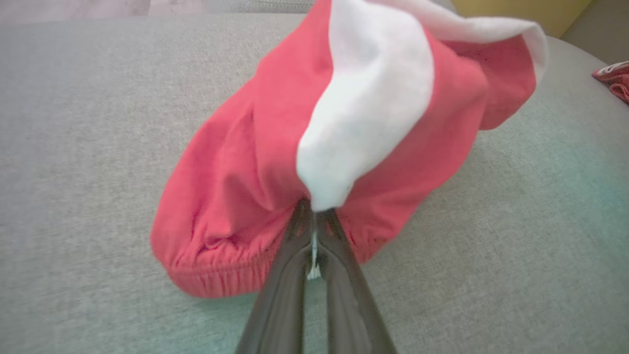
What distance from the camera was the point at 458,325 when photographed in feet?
0.392

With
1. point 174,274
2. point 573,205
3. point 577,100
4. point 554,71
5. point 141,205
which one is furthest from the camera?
point 554,71

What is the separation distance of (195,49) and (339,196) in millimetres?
214

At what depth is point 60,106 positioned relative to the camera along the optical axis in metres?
0.153

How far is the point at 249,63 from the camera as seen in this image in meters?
0.202

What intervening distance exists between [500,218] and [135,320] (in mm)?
207

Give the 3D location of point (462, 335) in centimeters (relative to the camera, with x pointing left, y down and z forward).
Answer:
(-7.5, 7.5, 11.8)

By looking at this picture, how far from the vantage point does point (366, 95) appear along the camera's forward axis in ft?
0.201

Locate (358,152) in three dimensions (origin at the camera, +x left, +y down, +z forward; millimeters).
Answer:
(-12, -10, 67)

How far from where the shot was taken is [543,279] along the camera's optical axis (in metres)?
0.140

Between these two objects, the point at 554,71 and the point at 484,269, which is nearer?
the point at 484,269

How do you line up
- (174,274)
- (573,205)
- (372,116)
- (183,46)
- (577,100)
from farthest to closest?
(577,100), (183,46), (573,205), (174,274), (372,116)

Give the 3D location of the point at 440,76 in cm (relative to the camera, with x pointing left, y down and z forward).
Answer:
(-3.4, -3.0, 6.5)

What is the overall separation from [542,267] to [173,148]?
0.239 meters

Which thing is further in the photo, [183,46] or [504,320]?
[183,46]

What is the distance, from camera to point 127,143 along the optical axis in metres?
0.142

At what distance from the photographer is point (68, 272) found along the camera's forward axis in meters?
0.102

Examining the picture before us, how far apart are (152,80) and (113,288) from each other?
0.490 feet

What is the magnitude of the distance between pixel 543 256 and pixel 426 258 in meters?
0.085

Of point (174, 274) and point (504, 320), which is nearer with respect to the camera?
point (174, 274)

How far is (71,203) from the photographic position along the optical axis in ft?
0.388

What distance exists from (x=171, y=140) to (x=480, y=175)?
8.14 inches

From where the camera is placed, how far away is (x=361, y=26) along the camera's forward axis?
0.063 meters
